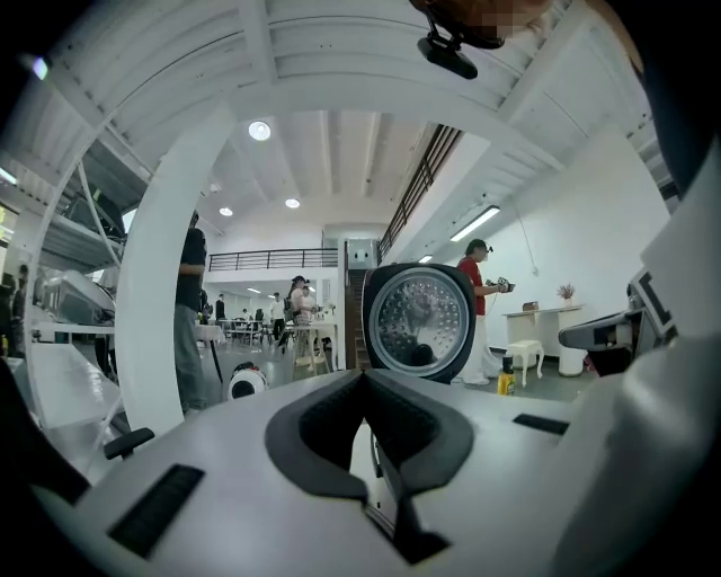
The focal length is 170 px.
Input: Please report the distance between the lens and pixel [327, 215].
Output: Around 237.3 in.
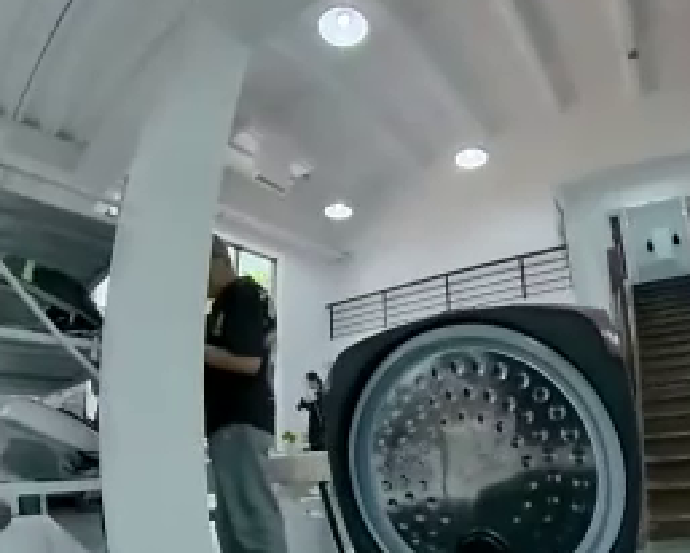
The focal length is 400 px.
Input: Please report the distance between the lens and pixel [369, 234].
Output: Around 294.1 in.
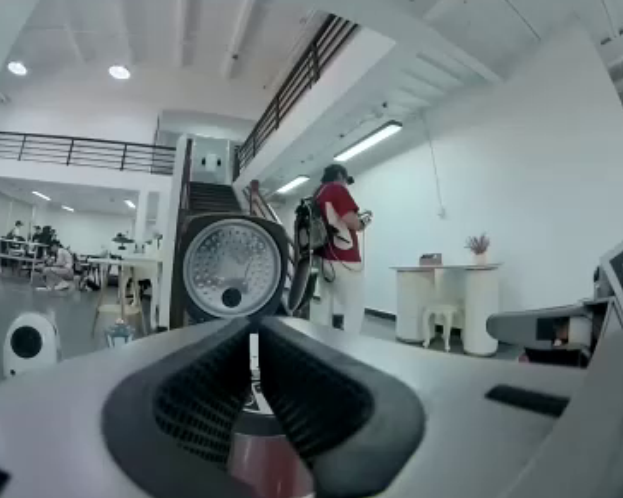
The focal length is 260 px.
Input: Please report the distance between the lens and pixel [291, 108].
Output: Around 127.4 in.
